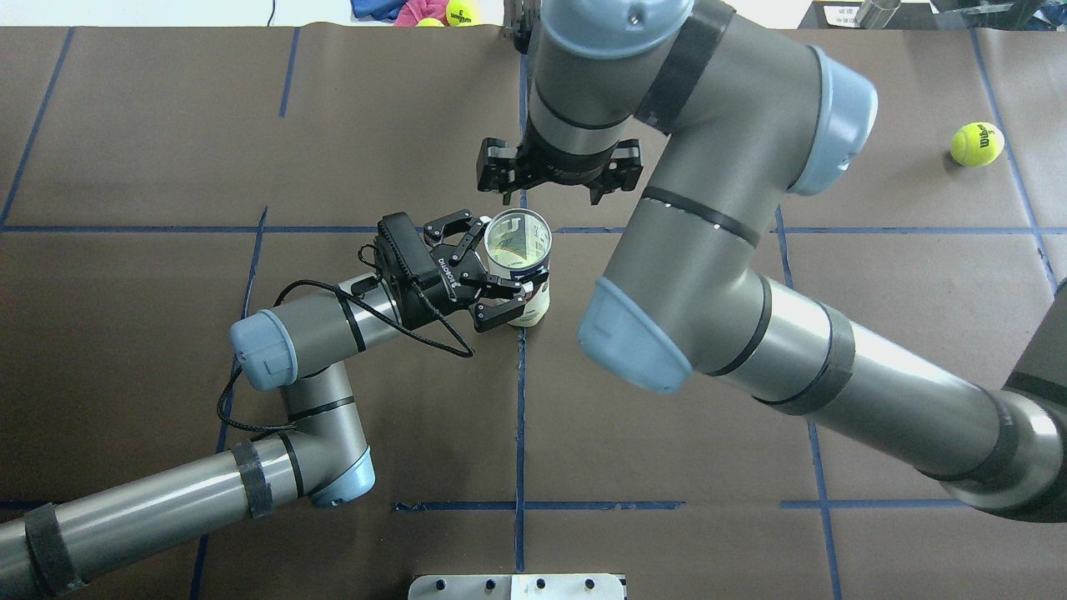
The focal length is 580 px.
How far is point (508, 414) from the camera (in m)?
0.80
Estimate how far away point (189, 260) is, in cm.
87.4
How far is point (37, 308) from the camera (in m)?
0.84
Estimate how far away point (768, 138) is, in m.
0.32
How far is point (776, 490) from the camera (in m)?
0.77
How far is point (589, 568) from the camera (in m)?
0.73
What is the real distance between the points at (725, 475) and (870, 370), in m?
0.45
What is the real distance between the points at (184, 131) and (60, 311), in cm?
33.2
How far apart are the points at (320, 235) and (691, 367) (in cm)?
70.2
